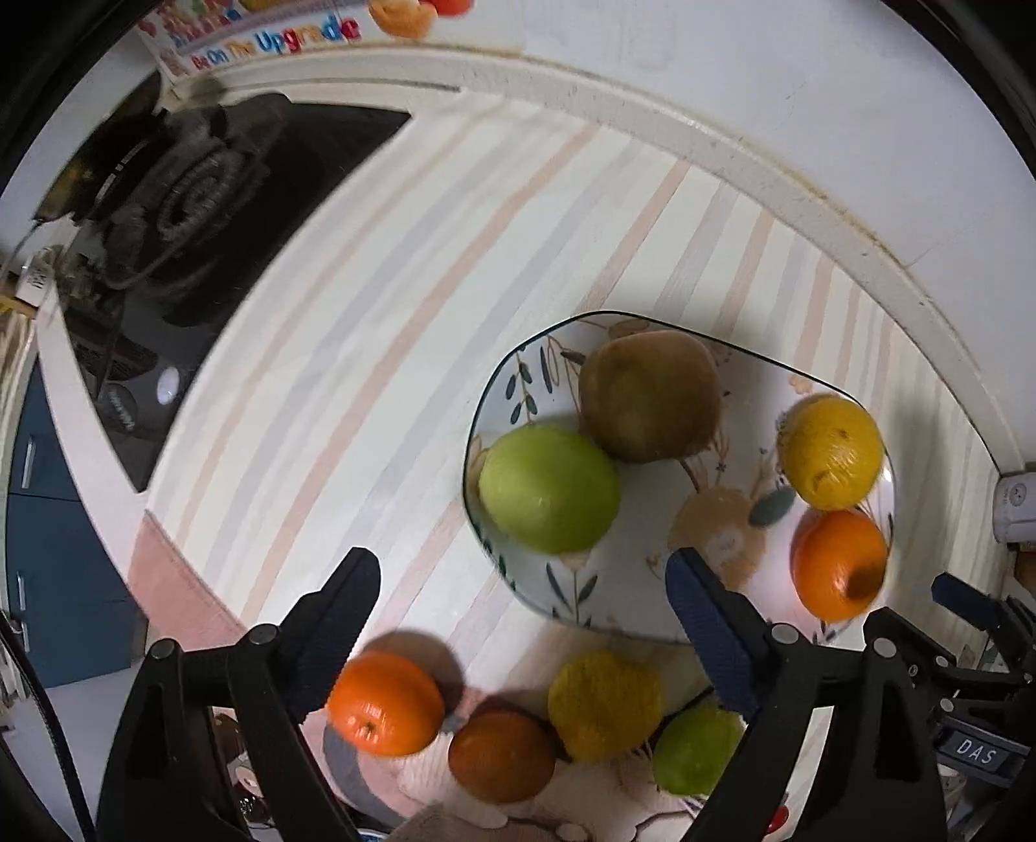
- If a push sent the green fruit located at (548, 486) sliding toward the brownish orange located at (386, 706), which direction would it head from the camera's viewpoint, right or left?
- left
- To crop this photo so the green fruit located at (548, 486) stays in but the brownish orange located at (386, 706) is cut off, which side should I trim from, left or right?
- left
